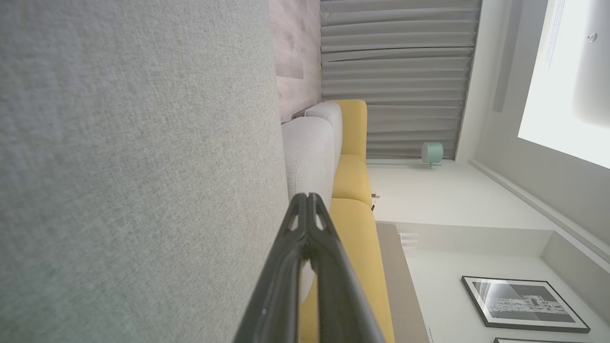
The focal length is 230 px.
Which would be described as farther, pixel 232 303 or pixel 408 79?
pixel 408 79

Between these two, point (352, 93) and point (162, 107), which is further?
point (352, 93)

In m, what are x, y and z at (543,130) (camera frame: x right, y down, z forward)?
(2.377, -0.513, 2.214)

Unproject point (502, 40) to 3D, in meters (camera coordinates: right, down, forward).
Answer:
(2.516, -1.801, 2.833)

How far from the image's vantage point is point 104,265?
102 millimetres

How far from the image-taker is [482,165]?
313.8cm

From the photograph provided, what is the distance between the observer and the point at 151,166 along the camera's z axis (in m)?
0.12

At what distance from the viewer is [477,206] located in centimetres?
221.5

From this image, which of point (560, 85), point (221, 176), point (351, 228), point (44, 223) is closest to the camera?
point (44, 223)

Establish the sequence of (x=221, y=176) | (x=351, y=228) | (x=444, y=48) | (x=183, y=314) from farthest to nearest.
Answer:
(x=444, y=48), (x=351, y=228), (x=221, y=176), (x=183, y=314)

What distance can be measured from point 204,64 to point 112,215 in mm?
118

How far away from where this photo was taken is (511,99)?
8.787 ft

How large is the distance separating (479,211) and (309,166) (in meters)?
2.11

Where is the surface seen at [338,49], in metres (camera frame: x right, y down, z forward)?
(0.471, -1.869, 3.269)

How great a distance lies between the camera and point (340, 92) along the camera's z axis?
348.6cm

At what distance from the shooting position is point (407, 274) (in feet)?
4.83

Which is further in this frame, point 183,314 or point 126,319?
point 183,314

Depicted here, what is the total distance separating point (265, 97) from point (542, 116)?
10.388 feet

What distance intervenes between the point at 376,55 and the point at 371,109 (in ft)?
2.40

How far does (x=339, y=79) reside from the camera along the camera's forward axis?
11.221 ft

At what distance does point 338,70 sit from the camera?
11.055 feet

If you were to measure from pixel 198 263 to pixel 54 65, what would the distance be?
13.1 cm

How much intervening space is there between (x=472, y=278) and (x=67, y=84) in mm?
2229
